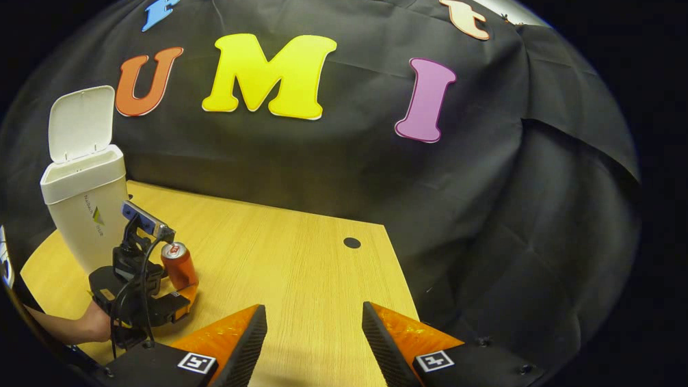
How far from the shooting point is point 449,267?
31.12 inches

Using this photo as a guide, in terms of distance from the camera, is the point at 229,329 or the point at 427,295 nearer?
the point at 229,329

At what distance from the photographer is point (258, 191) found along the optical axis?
0.645 m

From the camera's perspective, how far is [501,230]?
0.597 m

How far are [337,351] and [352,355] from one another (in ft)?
0.096

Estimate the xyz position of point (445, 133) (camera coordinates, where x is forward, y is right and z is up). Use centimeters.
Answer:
(57.5, 30.3, 20.2)

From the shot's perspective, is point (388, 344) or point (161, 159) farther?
point (161, 159)

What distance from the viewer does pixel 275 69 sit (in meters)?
0.466

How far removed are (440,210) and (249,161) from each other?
2.100ft

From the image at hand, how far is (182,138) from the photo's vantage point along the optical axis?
1.720 ft

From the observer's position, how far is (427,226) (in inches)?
28.94

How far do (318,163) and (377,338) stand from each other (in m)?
0.550

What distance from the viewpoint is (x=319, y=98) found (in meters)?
0.516

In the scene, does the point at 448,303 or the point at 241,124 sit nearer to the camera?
the point at 241,124

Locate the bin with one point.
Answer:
(81, 208)

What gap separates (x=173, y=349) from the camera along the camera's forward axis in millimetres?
49

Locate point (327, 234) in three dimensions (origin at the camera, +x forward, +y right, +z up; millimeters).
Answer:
(632, -48, -136)

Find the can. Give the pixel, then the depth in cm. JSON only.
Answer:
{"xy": [178, 264], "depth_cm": 25.1}

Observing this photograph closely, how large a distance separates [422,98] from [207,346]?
66.3cm
